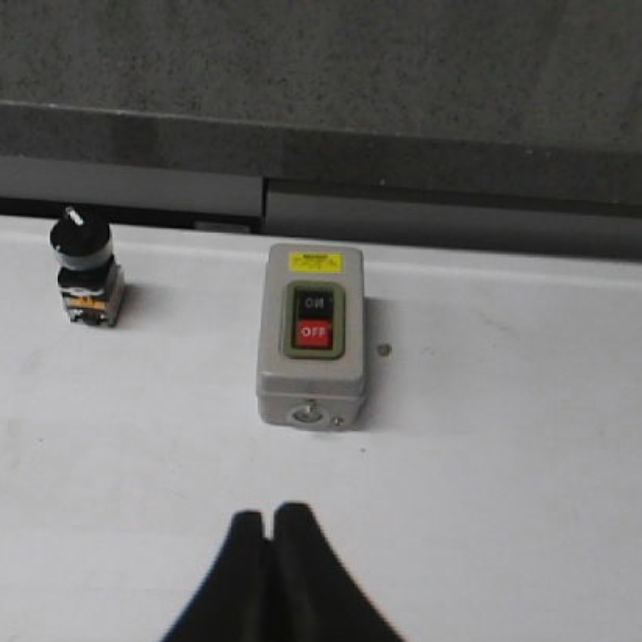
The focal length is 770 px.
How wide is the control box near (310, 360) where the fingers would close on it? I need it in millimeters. 56 millimeters.
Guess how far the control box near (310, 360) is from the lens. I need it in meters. 0.409 meters.
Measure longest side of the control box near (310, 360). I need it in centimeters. 10.8 centimeters.
